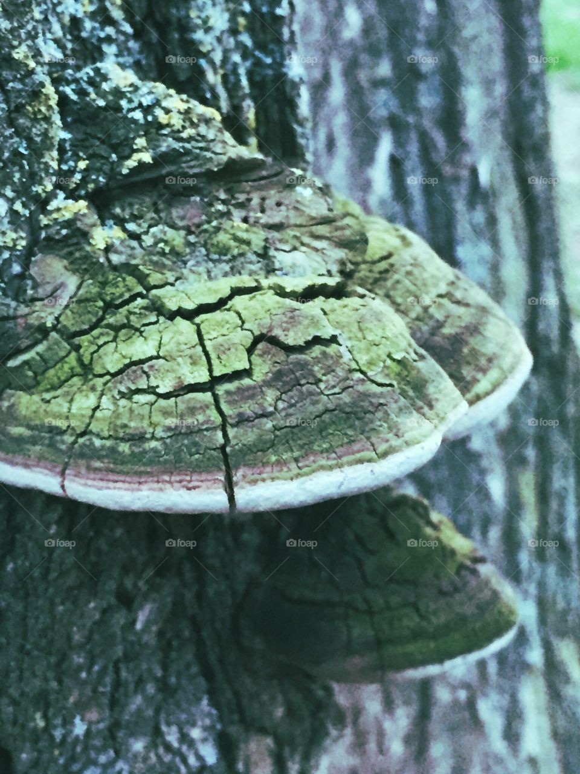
What distance separates the shelf fungus cap at pixel (377, 594) from the camera in cm? Number only. Answer: 40.8
